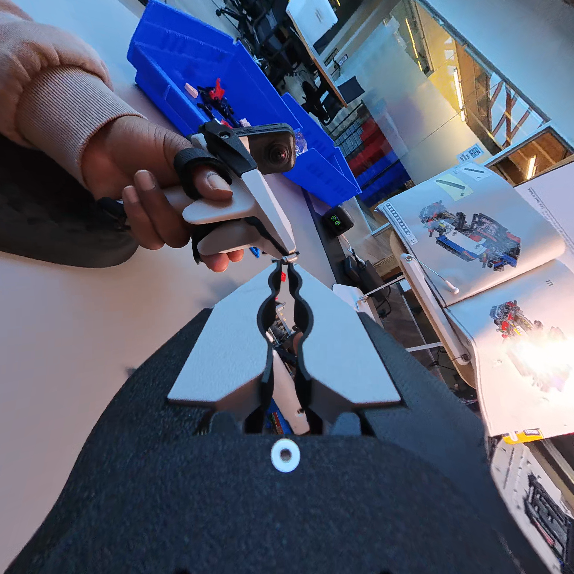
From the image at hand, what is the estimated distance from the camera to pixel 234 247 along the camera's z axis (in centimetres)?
18.0

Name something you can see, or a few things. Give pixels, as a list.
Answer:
- small grey pin (288, 258)

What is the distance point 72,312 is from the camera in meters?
0.187

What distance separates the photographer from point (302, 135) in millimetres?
748

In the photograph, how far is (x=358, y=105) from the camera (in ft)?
15.664

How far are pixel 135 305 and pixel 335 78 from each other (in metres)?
6.461

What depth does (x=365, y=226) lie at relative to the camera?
414.3 cm

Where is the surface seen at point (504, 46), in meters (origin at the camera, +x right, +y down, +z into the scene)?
(2.839, -3.139, 3.147)

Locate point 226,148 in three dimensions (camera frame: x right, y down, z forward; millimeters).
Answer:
(-44, -99, 173)

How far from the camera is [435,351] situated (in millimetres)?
3650

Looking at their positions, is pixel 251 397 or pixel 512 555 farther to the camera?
pixel 251 397

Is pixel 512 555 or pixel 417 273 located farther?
pixel 417 273

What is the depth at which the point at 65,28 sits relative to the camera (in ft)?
1.034

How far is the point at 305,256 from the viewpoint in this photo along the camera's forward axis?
516 mm

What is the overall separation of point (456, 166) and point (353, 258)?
29.0 centimetres

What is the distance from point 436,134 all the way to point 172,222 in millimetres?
4942

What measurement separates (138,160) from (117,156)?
18 millimetres

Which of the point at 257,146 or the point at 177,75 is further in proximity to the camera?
the point at 177,75
